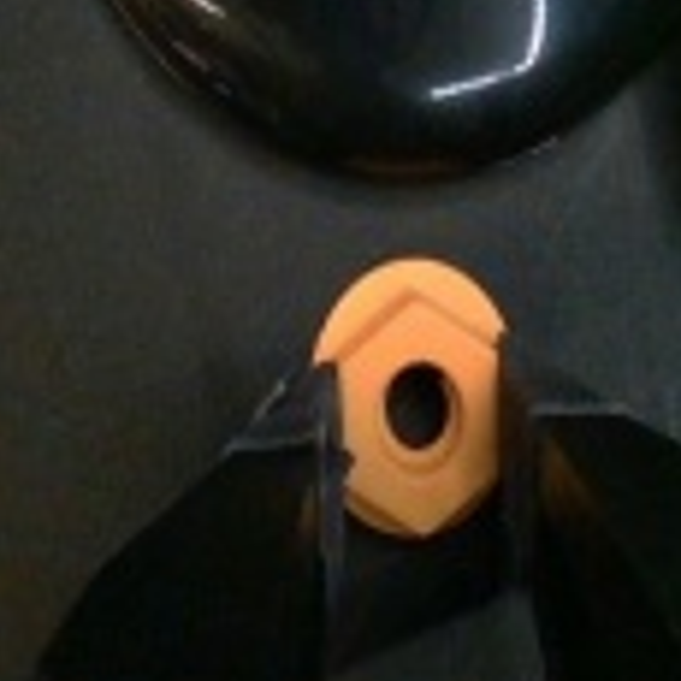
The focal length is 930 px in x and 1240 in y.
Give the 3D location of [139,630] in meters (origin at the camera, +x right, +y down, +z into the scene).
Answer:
(-0.017, 0.018, 0.080)

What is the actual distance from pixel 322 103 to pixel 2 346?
0.192ft

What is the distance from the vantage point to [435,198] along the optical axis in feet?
0.498

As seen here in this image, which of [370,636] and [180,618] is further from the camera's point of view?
[370,636]

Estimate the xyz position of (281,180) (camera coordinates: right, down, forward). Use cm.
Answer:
(-0.9, -1.9, 15.0)

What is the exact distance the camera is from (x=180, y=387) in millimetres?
152

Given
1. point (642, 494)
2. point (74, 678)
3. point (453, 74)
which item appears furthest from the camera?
point (453, 74)

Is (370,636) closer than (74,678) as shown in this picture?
No

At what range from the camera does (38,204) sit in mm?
148

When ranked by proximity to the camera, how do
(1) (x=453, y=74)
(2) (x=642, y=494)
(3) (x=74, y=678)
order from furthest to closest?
(1) (x=453, y=74), (2) (x=642, y=494), (3) (x=74, y=678)

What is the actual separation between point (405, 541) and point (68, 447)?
5.6 centimetres

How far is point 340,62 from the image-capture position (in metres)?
0.138

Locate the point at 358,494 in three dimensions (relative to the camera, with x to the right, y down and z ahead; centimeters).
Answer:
(0.3, 1.8, 14.5)

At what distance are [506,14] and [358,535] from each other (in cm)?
6.7

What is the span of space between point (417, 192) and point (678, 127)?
4.5 cm

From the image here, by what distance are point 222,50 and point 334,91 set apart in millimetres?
17

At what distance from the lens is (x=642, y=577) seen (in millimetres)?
83

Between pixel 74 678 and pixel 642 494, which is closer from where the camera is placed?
pixel 74 678

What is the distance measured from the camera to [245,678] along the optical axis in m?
0.075

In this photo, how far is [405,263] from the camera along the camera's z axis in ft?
0.482

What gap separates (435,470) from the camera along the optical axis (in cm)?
14.4

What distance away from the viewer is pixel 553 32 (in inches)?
5.43

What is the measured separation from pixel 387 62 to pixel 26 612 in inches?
3.43
